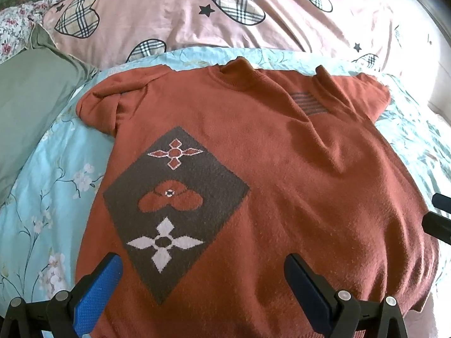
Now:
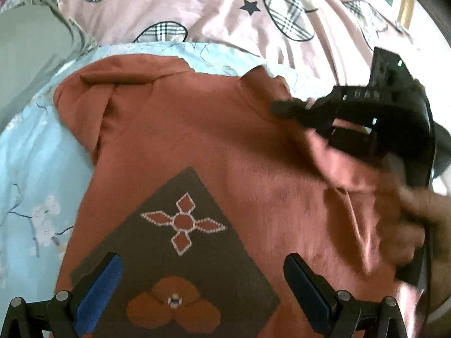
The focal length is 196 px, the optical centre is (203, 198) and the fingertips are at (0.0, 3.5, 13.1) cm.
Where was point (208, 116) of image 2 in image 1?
[189, 96]
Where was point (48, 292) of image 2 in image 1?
[85, 215]
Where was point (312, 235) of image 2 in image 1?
[277, 149]
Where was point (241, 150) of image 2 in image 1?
[215, 110]
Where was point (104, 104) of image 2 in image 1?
[115, 105]
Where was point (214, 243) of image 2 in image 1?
[196, 160]
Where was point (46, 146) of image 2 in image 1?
[78, 140]
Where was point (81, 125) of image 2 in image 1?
[101, 122]
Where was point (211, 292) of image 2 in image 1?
[195, 186]
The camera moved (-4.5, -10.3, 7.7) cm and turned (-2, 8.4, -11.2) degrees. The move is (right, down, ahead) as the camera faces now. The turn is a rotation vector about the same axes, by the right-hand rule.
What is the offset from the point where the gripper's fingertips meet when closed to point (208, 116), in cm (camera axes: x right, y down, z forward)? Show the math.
Same point in image 1: (189, 96)
Lens distortion: too large to triangulate
Depth by eye: about 25.9 cm
Right of the camera: about 0.8 cm
Down from the camera: about -11.5 cm
From the fingertips = (right, down, depth) - fingertips = (0.8, -11.5, 25.9) - (0.0, 3.5, 13.1) = (0.8, -15.0, 12.8) cm
Would the fingertips close on that exact spot? no
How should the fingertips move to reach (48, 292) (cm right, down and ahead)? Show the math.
Same point in image 1: (85, 215)
Lens distortion: too large to triangulate
Depth by eye: about 11.9 cm
Right of the camera: about -14.0 cm
Down from the camera: about 8.5 cm
From the fingertips = (right, down, depth) - fingertips = (-14.0, 8.5, 11.9) - (0.0, 3.5, 13.1) = (-14.0, 5.0, -1.2) cm
Would the fingertips close on that exact spot? no
